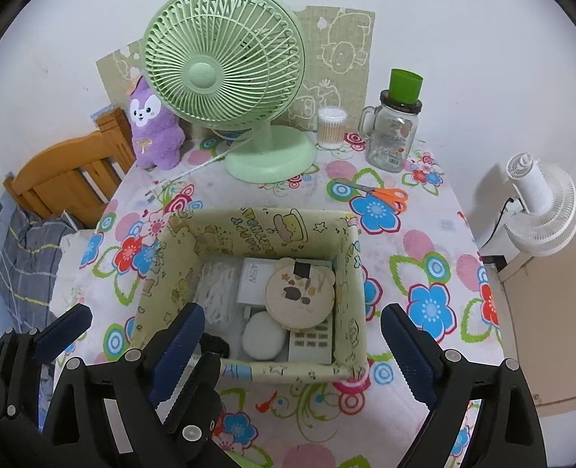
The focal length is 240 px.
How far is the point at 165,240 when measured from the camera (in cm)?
22.1

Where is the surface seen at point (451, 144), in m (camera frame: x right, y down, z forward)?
(0.421, -0.236, 0.476)

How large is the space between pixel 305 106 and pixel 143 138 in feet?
1.12

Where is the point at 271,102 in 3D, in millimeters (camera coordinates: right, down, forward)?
(-20, -159, 253)

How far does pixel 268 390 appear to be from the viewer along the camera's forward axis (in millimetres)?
216

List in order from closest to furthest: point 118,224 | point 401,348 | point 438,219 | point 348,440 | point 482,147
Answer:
point 401,348
point 348,440
point 438,219
point 118,224
point 482,147

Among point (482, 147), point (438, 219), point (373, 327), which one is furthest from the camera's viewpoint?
point (482, 147)

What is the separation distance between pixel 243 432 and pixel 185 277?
0.19 m

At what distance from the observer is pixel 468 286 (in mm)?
263

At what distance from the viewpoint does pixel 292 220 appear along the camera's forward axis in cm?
23.5

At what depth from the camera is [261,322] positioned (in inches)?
9.37

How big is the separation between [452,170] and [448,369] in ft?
2.23

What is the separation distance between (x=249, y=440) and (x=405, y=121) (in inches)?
18.89

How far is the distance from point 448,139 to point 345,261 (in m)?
0.51

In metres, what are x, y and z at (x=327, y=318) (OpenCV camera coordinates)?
(0.041, 0.088, 0.235)

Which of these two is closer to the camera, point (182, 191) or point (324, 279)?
point (324, 279)

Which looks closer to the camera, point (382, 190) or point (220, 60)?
point (220, 60)

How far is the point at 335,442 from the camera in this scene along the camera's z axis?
0.17 metres

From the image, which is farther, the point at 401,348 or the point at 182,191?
the point at 182,191

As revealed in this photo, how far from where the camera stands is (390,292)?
0.27 metres

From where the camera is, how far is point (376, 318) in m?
0.26

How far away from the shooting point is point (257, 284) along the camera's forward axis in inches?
10.03

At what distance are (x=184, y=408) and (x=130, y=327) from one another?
0.27 metres
